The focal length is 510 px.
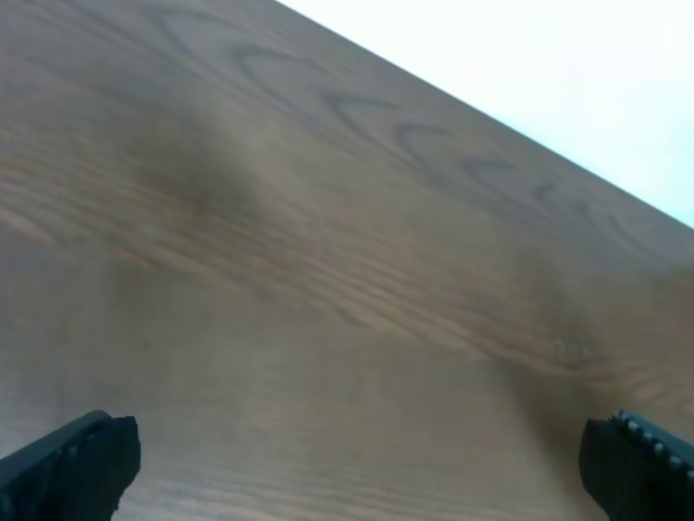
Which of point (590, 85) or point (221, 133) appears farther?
point (590, 85)

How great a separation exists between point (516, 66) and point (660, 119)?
231mm

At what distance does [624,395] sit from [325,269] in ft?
1.49

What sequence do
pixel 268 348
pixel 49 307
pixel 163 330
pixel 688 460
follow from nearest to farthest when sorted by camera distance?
pixel 688 460
pixel 49 307
pixel 163 330
pixel 268 348

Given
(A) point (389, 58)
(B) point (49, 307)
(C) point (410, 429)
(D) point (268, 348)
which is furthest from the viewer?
(A) point (389, 58)

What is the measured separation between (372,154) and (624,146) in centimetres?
41.5

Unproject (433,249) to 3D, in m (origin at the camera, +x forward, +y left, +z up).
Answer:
(0.574, -0.099, 0.012)

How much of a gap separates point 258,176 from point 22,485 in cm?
43.9

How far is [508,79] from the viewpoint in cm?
64.6

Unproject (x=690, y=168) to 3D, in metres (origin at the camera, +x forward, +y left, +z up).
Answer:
(0.762, -0.531, 0.143)

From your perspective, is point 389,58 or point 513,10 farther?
point 389,58

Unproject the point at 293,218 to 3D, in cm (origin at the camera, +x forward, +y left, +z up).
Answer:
(49.8, 5.2, 4.1)

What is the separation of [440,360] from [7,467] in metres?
0.48

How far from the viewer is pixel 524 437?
552 mm

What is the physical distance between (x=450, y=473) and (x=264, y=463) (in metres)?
0.19

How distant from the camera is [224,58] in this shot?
1.701ft

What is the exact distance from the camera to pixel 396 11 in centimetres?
57.7

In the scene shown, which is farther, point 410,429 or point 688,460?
point 410,429

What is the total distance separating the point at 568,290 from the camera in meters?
0.67

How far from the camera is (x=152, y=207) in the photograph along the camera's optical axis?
1.422 ft

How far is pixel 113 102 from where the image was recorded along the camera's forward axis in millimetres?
447

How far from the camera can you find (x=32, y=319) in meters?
0.36

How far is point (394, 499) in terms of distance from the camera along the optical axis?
45.4 cm
